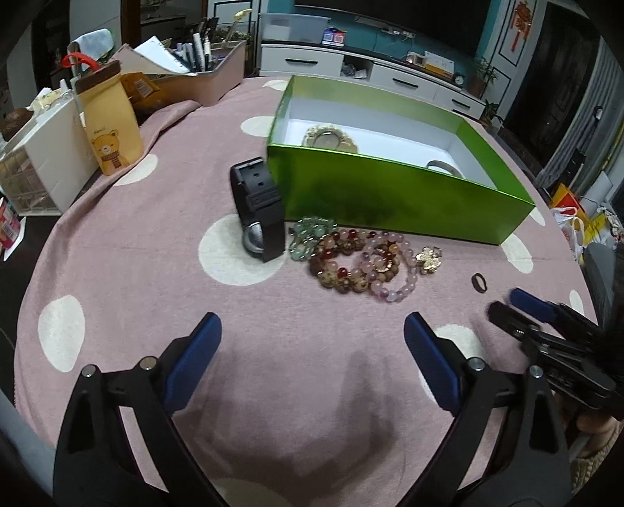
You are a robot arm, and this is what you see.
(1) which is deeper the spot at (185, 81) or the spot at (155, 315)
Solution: the spot at (185, 81)
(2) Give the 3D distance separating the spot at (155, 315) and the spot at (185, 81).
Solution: approximately 36.0 cm
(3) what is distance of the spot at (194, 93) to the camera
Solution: approximately 30.8 cm
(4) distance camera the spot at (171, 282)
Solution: approximately 15.6 cm
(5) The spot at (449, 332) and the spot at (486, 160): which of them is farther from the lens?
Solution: the spot at (486, 160)
